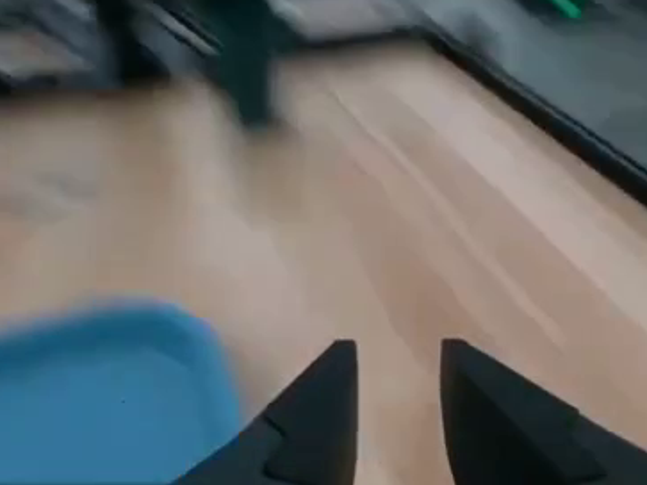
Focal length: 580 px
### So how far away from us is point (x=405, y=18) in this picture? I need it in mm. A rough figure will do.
779

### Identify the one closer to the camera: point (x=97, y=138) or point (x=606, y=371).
point (x=606, y=371)

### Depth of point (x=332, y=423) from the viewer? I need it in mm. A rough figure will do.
69

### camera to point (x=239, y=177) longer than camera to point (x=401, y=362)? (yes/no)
yes

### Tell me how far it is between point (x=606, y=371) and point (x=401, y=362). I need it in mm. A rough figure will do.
119

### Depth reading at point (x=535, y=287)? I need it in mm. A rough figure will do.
387

